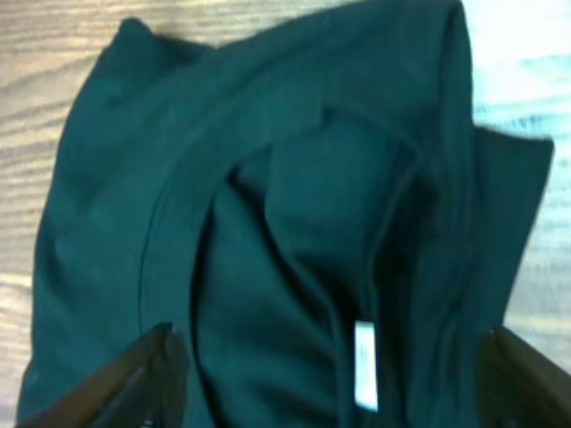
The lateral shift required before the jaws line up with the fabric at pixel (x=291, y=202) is 1.7 cm to the left.
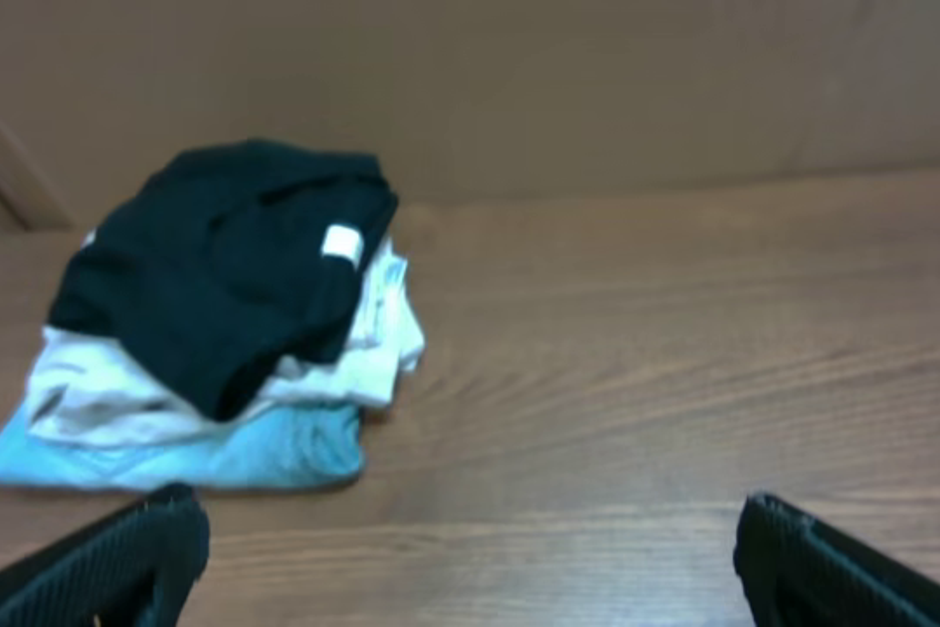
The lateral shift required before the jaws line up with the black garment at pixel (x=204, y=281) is 18.3 cm to the left.
